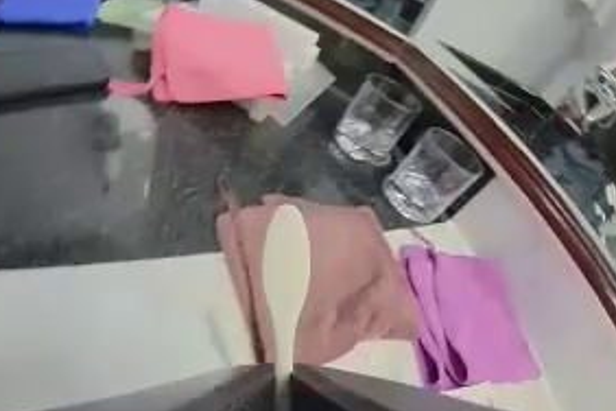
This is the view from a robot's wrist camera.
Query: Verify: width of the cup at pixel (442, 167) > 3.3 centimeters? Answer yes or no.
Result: Yes
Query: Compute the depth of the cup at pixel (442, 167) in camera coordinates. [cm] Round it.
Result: 34 centimeters
